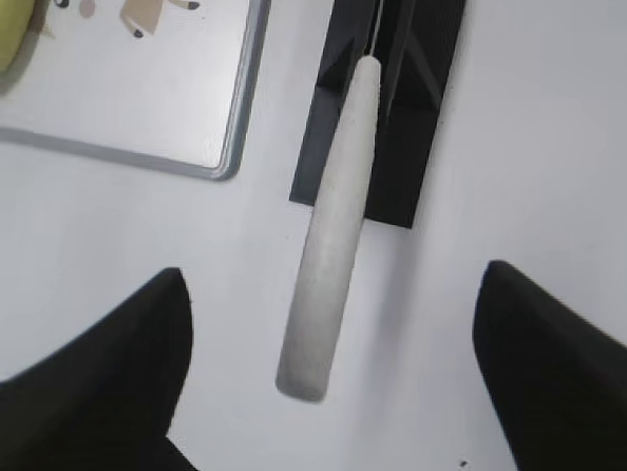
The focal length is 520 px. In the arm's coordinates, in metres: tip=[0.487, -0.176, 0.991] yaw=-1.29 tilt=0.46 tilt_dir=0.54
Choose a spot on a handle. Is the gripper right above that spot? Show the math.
Handle: at (333, 250)
Where the gripper would land: (354, 271)
Gap right in the picture ≈ -0.007 m
Gap up in the picture ≈ 0.007 m
Picture right, in the arm's axes = (cos(yaw), sin(yaw)) = (cos(-1.29), sin(-1.29)) = (0.277, -0.961)
Picture up, in the arm's axes = (-sin(yaw), cos(yaw)) = (0.961, 0.277)
Move = gap right * picture right + gap up * picture up = -0.007 * (0.277, -0.961) + 0.007 * (0.961, 0.277) = (0.005, 0.009) m
New position = tip + move = (0.487, -0.176) + (0.005, 0.009) = (0.492, -0.167) m
Distance to move = sqrt(0.005^2 + 0.009^2) = 0.010 m
Lined up (within 0.02 m)? 0.010 < 0.02, so yes
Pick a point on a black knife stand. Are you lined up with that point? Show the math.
Black knife stand: at (384, 101)
Where the gripper would land: (354, 271)
Gap right in the picture ≈ 0.011 m
Gap up in the picture ≈ 0.063 m
Picture right, in the arm's axes = (cos(yaw), sin(yaw)) = (cos(-1.29), sin(-1.29)) = (0.277, -0.961)
Picture up, in the arm's axes = (-sin(yaw), cos(yaw)) = (0.961, 0.277)
Move = gap right * picture right + gap up * picture up = 0.011 * (0.277, -0.961) + 0.063 * (0.961, 0.277) = (0.064, 0.007) m
New position = tip + move = (0.487, -0.176) + (0.064, 0.007) = (0.551, -0.169) m
Distance to move = sqrt(0.064^2 + 0.007^2) = 0.064 m
Lined up (within 0.02 m)? 0.064 >= 0.02, so no
